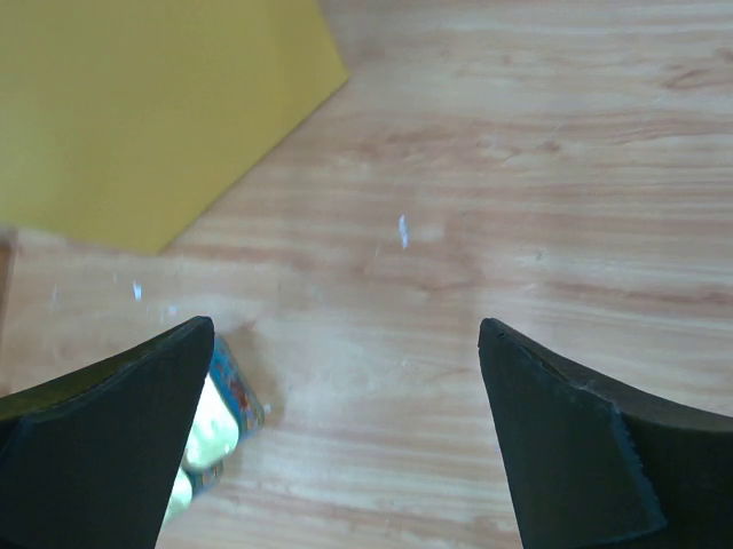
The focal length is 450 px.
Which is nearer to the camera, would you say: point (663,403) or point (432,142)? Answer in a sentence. I'd say point (663,403).
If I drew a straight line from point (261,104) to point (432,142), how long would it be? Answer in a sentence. My estimate is 14.0 cm.
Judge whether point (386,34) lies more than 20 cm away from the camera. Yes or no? Yes.
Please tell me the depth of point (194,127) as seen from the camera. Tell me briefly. 31.2 cm, roughly.
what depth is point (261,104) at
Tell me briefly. Depth: 33.9 cm.
